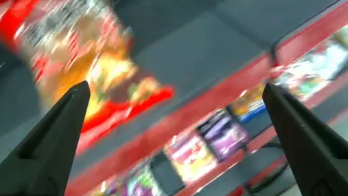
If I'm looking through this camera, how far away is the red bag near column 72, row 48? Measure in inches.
12 in
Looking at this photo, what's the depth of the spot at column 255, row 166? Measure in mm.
1042 mm
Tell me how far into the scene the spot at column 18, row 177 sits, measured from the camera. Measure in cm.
7 cm
